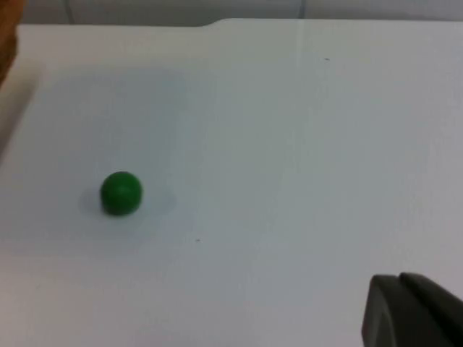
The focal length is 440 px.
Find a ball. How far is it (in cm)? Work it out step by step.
Position in the image: (121, 194)
Opposite edges: (121, 171), (121, 215)
Apparent size = 215 - 171 = 44 px
Real size: about 4.6 cm
Depth = focal length * real size / apparent size = 440 * 4.6 / 44 = 46.0 cm
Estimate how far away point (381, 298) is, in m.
0.11
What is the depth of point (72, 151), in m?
0.54
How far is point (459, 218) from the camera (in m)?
0.47
